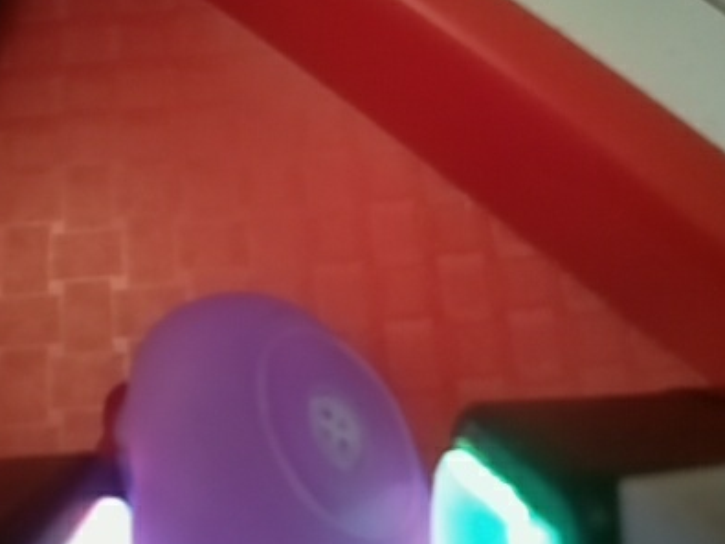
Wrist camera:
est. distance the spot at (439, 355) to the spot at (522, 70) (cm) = 4
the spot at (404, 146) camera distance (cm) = 9
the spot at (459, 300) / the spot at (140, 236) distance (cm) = 4
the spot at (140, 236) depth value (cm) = 8
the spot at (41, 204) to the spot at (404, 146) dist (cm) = 5
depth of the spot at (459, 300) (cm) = 8
